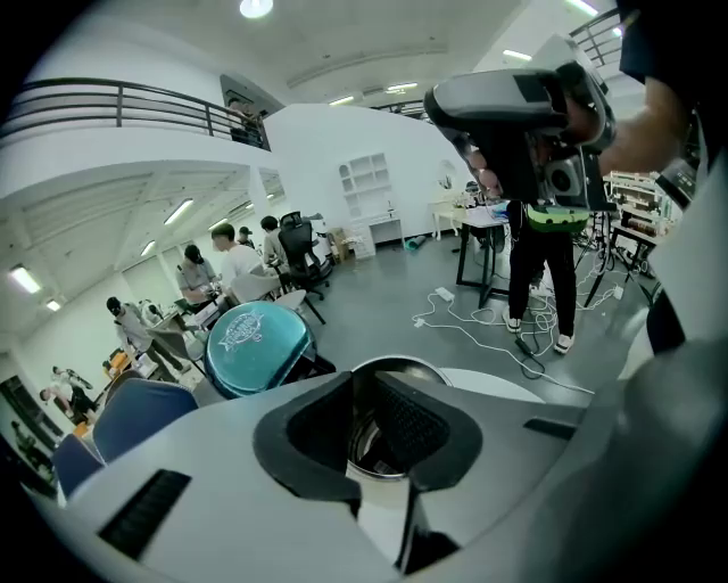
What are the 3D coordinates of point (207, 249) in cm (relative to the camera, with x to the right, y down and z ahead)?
(-744.7, -188.3, 637.6)

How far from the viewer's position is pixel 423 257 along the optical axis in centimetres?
279.0

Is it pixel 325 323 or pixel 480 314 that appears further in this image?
pixel 325 323

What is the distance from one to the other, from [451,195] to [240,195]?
6.24 metres

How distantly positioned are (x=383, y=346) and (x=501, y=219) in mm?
1348

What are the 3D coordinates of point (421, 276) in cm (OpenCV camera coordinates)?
(76.9, -18.5, 227.7)

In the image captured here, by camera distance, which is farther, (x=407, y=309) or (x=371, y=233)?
(x=371, y=233)

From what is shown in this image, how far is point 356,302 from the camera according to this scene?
85.51 inches

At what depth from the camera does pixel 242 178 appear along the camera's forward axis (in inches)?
121.07

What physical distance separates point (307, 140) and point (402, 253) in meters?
3.29

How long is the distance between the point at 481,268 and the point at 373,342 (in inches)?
67.26

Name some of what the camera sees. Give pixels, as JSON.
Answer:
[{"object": "lid", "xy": [256, 341]}]

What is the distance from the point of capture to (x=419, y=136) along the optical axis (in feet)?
9.16

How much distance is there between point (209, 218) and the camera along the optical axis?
16.513 ft

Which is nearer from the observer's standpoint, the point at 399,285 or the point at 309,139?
the point at 399,285

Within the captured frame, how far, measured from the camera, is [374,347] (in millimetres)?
1425

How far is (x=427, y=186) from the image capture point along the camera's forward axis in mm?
3225

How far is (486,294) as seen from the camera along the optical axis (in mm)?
1451
